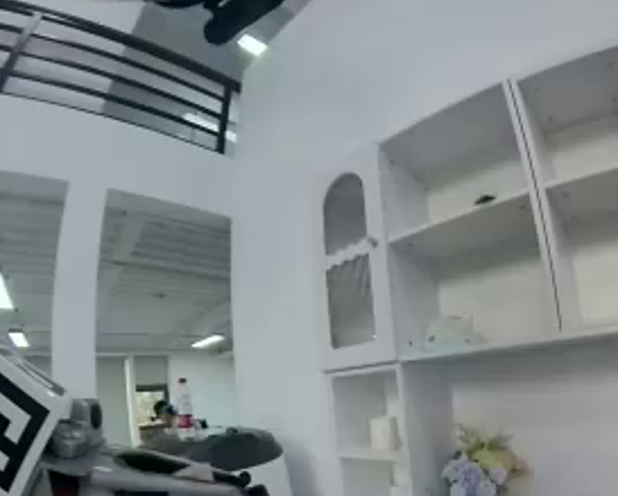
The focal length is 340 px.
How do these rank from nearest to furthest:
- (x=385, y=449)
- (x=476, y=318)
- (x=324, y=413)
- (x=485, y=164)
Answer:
(x=385, y=449) < (x=476, y=318) < (x=485, y=164) < (x=324, y=413)

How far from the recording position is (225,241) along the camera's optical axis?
2.893 metres

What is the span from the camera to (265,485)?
43.78 inches

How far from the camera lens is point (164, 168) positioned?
7.297 feet

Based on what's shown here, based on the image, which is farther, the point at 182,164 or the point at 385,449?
the point at 182,164

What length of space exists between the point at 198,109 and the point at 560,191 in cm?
255.1

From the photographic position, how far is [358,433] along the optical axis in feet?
3.140

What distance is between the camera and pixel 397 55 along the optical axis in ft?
4.766

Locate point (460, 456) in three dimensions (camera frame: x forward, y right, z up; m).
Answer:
(0.733, 0.390, -0.550)

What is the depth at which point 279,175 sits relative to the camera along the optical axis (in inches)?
76.60

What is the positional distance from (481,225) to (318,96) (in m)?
1.316

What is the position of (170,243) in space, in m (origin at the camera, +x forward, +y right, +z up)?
(2.849, -1.079, 0.069)

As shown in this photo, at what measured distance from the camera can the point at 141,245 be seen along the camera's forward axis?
2.804 metres

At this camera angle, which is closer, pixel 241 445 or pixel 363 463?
pixel 363 463

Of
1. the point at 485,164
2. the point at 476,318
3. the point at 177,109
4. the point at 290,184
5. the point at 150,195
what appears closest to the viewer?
the point at 476,318

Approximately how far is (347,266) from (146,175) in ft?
5.323

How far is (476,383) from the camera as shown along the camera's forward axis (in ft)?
2.783

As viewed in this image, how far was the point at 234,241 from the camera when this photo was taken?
2.244 m

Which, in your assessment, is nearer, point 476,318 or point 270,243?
point 476,318

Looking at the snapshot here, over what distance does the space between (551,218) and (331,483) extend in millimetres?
1256

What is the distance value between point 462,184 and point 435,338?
51.3 cm

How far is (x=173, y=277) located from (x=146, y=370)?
406.2 cm

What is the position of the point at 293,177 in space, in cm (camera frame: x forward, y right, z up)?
(183.5, -8.2, 34.8)
